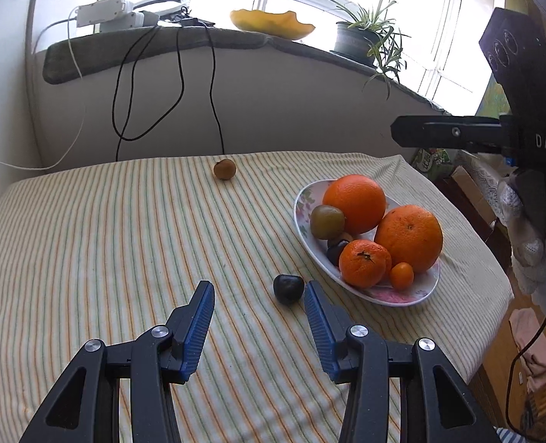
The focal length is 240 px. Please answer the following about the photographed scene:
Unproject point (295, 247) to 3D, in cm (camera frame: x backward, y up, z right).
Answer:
(-23.0, -2.5, 2.2)

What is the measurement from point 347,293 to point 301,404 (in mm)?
106

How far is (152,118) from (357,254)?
0.396 meters

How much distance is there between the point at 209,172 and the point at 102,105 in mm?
254

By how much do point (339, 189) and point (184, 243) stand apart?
0.155m

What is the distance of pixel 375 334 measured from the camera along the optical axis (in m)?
0.073

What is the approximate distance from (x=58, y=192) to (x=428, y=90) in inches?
94.69

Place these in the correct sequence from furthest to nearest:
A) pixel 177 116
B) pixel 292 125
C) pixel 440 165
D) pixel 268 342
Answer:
pixel 440 165 → pixel 292 125 → pixel 177 116 → pixel 268 342

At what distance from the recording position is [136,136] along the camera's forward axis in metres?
0.358

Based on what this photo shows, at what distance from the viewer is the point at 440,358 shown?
5.5 cm

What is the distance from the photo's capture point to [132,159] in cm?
39.0

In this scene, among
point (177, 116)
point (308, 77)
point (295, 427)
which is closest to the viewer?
point (295, 427)

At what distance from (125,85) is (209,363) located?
1.373 feet

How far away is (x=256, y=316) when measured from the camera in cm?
16.6

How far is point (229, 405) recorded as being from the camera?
0.366ft

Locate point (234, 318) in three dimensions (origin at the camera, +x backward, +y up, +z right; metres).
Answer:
(-0.161, -0.071, -0.028)

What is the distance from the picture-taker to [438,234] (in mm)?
184

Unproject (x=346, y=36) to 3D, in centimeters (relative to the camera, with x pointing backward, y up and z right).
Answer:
(-46.1, 49.3, 20.5)

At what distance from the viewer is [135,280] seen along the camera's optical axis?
0.162 m

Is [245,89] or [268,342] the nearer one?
[268,342]

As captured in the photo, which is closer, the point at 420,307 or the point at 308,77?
the point at 420,307

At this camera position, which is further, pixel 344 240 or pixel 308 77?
pixel 308 77

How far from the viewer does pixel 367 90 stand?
512 millimetres
